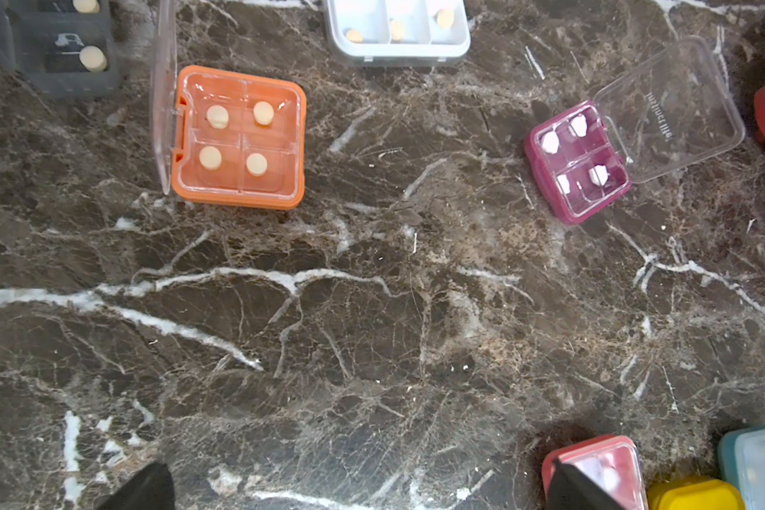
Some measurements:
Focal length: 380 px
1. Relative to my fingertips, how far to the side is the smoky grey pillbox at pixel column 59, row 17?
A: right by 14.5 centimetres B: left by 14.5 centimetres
B: left by 14.5 centimetres
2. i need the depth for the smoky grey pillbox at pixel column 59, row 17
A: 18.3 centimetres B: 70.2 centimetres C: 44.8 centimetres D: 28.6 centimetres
A: 18.3 centimetres
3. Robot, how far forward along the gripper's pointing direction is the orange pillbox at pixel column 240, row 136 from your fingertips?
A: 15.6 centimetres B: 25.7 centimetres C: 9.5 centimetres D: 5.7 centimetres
A: 15.6 centimetres
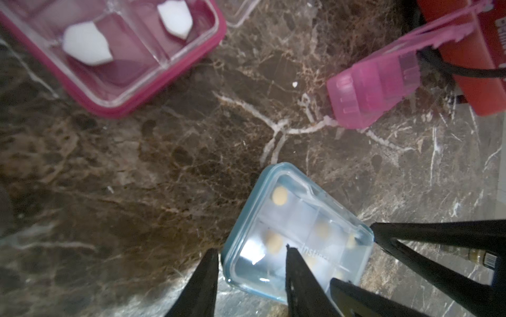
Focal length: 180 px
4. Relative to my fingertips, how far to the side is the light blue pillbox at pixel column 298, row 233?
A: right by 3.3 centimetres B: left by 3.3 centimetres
A: right by 3.3 centimetres
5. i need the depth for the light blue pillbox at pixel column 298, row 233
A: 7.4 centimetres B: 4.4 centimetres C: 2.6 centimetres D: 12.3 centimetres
D: 12.3 centimetres
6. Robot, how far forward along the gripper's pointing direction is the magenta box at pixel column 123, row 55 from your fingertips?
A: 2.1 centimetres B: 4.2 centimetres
A: 2.1 centimetres
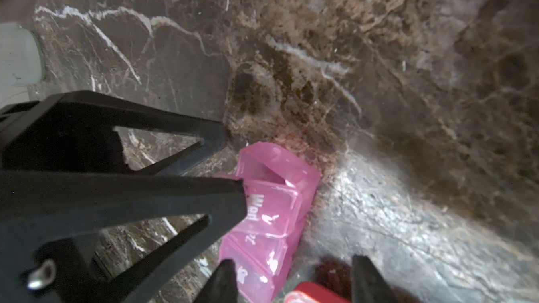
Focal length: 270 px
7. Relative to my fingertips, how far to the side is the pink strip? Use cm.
Left by 1.3 centimetres
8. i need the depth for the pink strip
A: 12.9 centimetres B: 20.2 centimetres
A: 12.9 centimetres
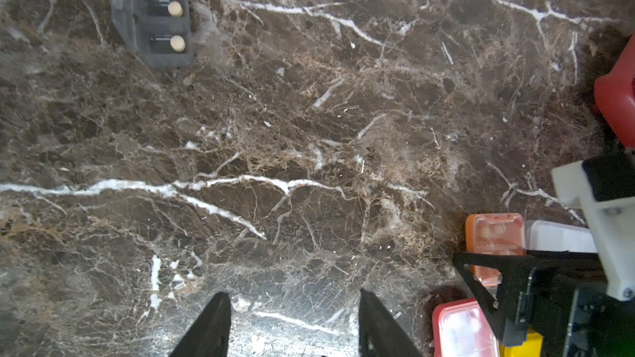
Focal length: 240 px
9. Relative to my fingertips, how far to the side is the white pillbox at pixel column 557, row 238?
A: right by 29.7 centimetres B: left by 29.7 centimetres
A: right by 29.7 centimetres
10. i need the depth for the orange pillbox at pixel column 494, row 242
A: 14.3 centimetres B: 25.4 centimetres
B: 25.4 centimetres
